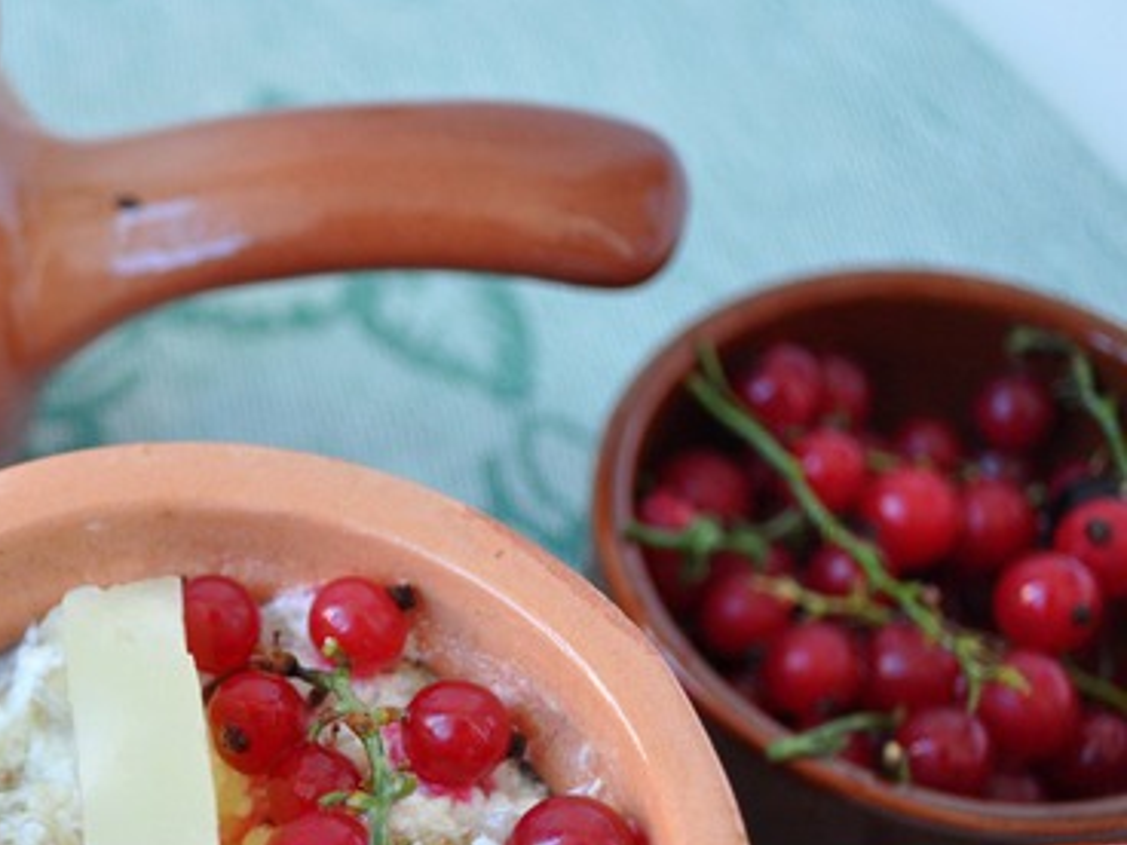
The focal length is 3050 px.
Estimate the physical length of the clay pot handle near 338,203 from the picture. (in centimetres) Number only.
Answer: 7
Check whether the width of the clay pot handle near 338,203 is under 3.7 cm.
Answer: Yes.
